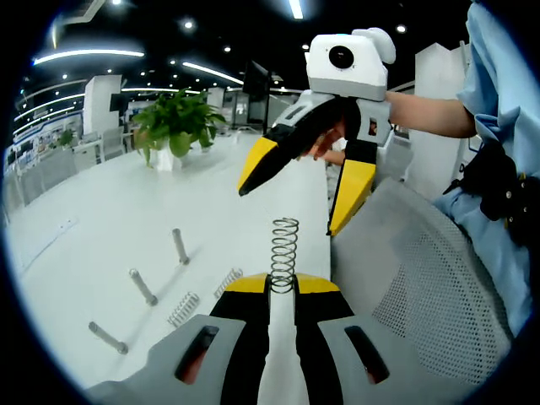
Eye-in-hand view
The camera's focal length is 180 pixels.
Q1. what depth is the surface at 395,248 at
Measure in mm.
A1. It's roughly 184 millimetres from the lens.

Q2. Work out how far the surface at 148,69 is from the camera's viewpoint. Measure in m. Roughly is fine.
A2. Looks like 3.11 metres.

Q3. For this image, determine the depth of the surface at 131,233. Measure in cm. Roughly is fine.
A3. I'd estimate 25 centimetres.

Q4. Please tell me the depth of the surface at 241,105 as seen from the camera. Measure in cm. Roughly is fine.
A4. 519 centimetres or so.

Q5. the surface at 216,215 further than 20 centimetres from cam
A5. Yes.

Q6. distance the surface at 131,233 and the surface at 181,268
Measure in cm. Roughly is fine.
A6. Roughly 15 centimetres.

